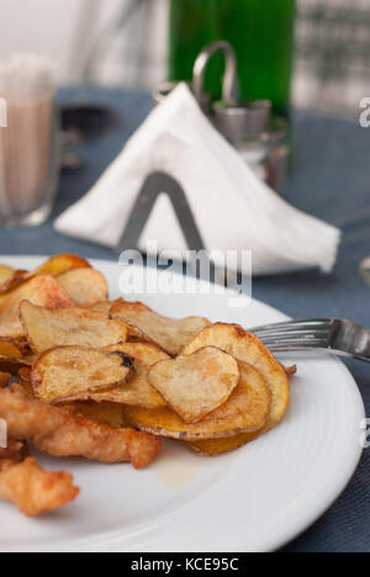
> Which is the more distant of the shaker metal cap at (243, 118) and the spot at pixel (323, 370)?
shaker metal cap at (243, 118)
> Guess how far the fork tine at (295, 324) is from the lens. Use cm.
55.8
> For this image, is the white folded napkin at (206, 192) less than 44 cm away from the camera?
no
> what is distance of the spot at pixel (232, 213) to the camera
Use cm.
66.3
> What's the distance from my viewpoint to the fried potato chip at (216, 422)? Use cm.
48.7
> Estimate the true distance between the fried potato chip at (216, 422) and the shaker metal cap at (243, 118). Use cm.
27.5
